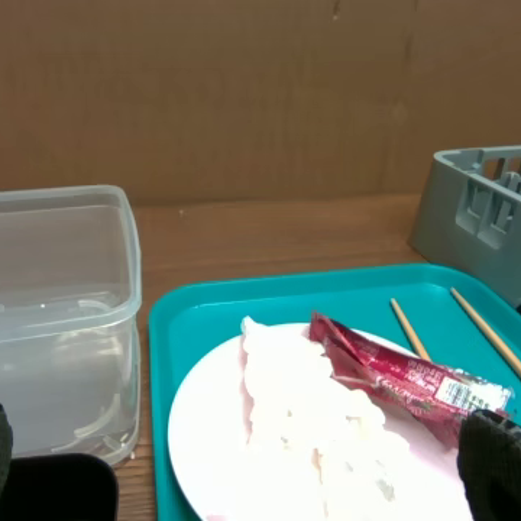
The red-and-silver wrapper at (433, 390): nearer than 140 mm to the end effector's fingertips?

No

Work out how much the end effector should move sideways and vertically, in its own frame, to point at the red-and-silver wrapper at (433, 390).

Right by 11.8 cm; down by 12.1 cm

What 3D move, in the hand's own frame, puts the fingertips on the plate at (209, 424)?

Left by 1.6 cm; down by 14.1 cm; forward by 14.1 cm

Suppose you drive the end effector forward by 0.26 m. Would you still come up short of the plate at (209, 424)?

No

